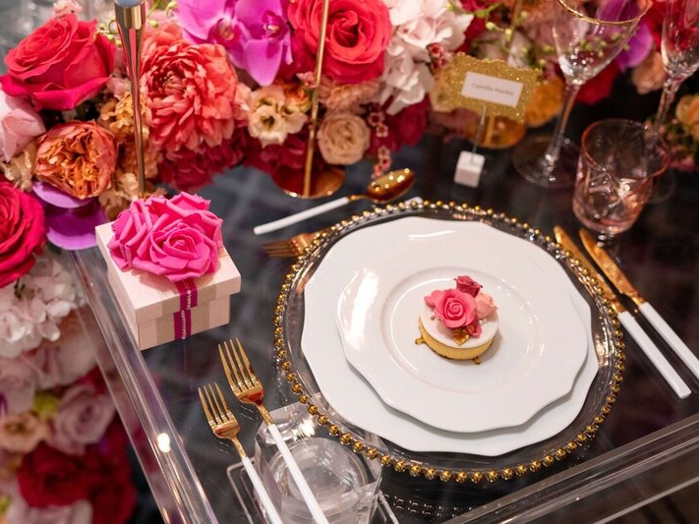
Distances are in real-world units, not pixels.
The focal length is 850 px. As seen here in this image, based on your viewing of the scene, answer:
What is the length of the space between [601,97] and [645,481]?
0.65 meters

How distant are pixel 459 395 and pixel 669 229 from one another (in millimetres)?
537

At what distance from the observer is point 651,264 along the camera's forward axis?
1.23 meters

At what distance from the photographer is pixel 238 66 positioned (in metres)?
1.19

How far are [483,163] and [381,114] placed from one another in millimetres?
179

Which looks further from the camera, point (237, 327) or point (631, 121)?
point (631, 121)

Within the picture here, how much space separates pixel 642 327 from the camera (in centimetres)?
113

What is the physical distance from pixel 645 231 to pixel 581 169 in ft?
0.49

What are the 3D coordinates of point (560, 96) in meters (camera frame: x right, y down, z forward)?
(0.34, -0.27, 1.38)

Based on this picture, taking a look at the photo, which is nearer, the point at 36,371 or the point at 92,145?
the point at 92,145

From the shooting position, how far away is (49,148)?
1.07 m

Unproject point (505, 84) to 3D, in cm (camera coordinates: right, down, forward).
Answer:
(23, -26, 123)

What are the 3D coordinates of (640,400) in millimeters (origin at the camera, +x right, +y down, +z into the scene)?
(363, 173, 1062)

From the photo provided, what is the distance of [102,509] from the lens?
50.0 inches

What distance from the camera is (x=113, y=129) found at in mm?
1103

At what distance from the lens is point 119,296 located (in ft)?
3.39

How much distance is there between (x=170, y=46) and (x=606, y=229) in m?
0.67

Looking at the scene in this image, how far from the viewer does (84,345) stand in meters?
1.25

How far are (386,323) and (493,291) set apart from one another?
0.15m

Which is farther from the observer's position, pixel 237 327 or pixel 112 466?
pixel 112 466

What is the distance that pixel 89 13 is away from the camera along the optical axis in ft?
4.38
